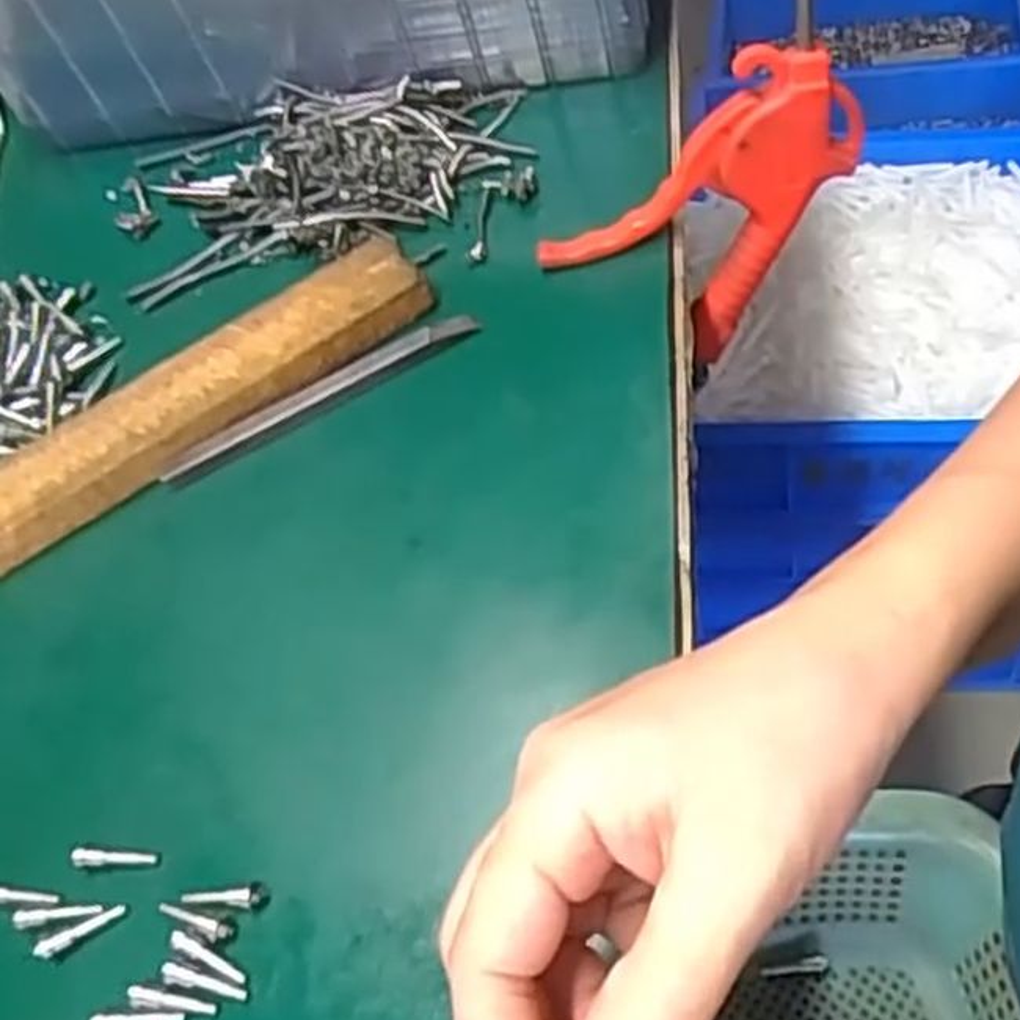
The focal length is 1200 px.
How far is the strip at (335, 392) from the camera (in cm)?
43.5
